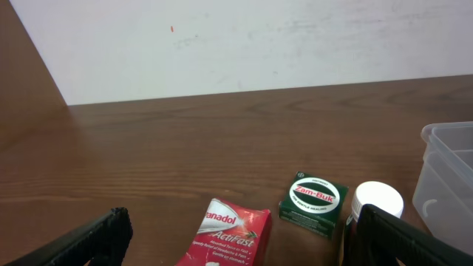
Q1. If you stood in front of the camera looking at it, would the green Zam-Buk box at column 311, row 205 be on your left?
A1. yes

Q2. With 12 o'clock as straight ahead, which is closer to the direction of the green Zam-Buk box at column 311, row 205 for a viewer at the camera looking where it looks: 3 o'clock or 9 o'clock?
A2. 3 o'clock

